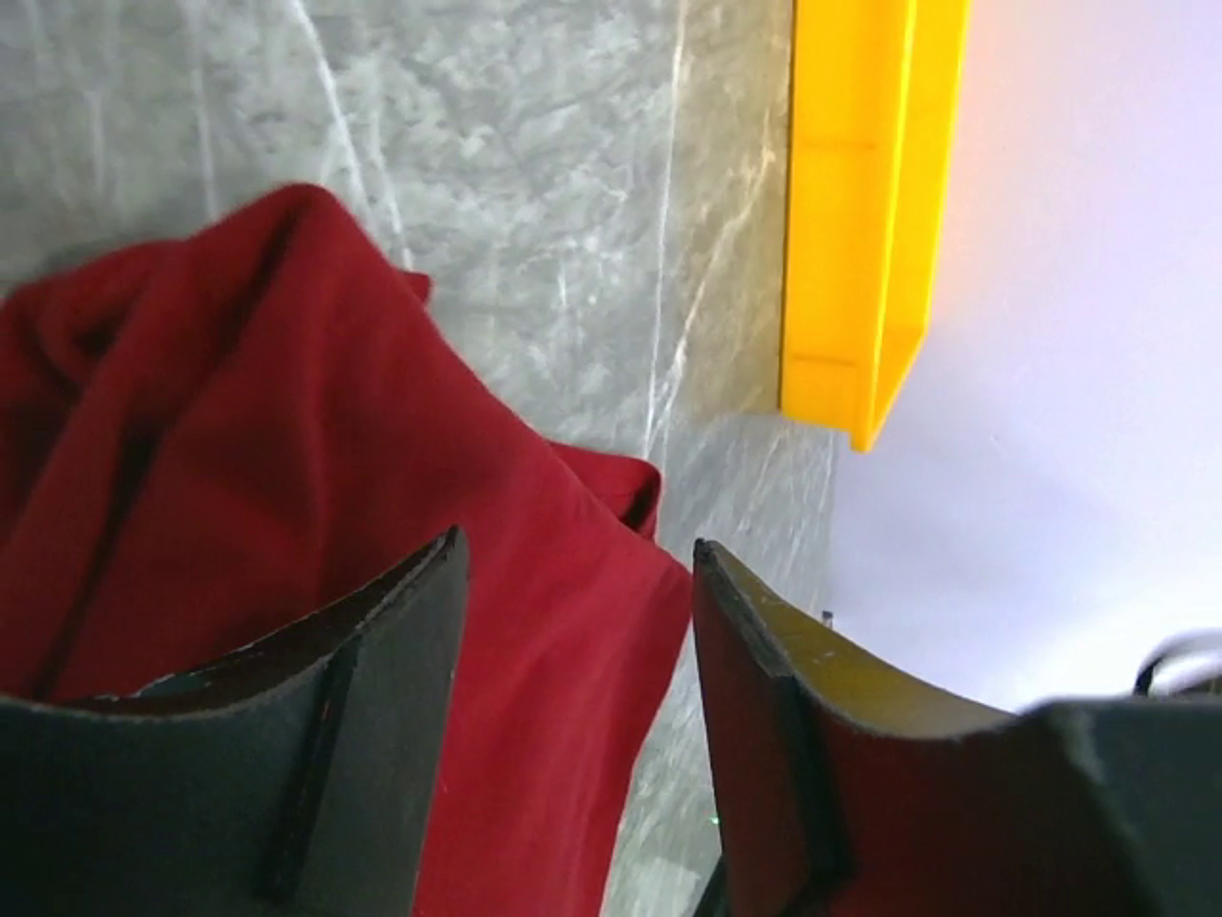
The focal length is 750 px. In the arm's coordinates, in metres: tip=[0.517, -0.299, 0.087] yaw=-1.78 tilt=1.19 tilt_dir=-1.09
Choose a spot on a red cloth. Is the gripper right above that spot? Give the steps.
Red cloth: pixel (243, 421)
Where the gripper would land: (408, 517)
Gap right in the picture ≈ -0.039 m
Gap up in the picture ≈ 0.028 m
Picture right, in the arm's axes = (cos(yaw), sin(yaw)) = (cos(-1.78), sin(-1.78)) = (-0.208, -0.978)
Picture up, in the arm's axes = (-sin(yaw), cos(yaw)) = (0.978, -0.208)
Move = gap right * picture right + gap up * picture up = -0.039 * (-0.208, -0.978) + 0.028 * (0.978, -0.208) = (0.035, 0.032) m
Goal = tip + move = (0.517, -0.299) + (0.035, 0.032) = (0.552, -0.267) m
Length of the move = sqrt(0.035^2 + 0.032^2) = 0.047 m
Lined up (within 0.02 m)? 0.047 >= 0.02, so no
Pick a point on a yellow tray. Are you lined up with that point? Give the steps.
Yellow tray: pixel (875, 62)
Where the gripper would land: (408, 517)
Gap right in the picture ≈ 0.307 m
Gap up in the picture ≈ 0.160 m
Picture right, in the arm's axes = (cos(yaw), sin(yaw)) = (cos(-1.78), sin(-1.78)) = (-0.208, -0.978)
Picture up, in the arm's axes = (-sin(yaw), cos(yaw)) = (0.978, -0.208)
Move = gap right * picture right + gap up * picture up = 0.307 * (-0.208, -0.978) + 0.160 * (0.978, -0.208) = (0.093, -0.334) m
Goal = tip + move = (0.517, -0.299) + (0.093, -0.334) = (0.610, -0.633) m
Length of the move = sqrt(0.093^2 + (-0.334)^2) = 0.347 m
Lined up (within 0.02 m)? 0.347 >= 0.02, so no
